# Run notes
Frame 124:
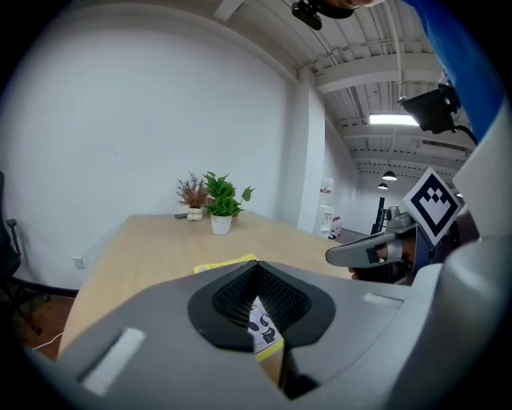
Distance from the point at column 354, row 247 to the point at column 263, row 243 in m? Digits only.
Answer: 0.442
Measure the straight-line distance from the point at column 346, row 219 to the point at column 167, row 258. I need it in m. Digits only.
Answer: 5.342
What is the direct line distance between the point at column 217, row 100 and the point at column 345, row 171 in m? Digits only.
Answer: 3.990
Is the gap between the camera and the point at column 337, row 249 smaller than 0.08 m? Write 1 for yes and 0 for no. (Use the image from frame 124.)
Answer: 0
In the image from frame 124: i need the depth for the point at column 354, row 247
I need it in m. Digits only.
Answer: 0.122
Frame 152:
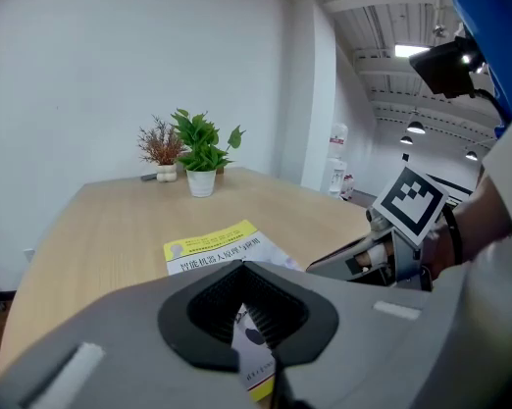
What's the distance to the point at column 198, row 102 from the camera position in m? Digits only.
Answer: 0.718
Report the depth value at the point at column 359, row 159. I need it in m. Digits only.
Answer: 3.626
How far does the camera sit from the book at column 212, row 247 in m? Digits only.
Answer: 0.263
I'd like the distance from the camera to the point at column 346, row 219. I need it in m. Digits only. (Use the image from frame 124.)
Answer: 4.006
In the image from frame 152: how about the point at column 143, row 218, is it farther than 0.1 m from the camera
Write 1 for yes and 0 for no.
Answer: 1
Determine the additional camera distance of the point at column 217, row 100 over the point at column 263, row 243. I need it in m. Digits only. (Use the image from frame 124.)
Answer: 0.278
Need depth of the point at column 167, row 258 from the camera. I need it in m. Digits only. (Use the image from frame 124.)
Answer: 0.315
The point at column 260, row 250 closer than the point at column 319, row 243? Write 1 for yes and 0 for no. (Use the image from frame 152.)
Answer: 1
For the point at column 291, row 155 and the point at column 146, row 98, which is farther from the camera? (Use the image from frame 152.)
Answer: point at column 291, row 155
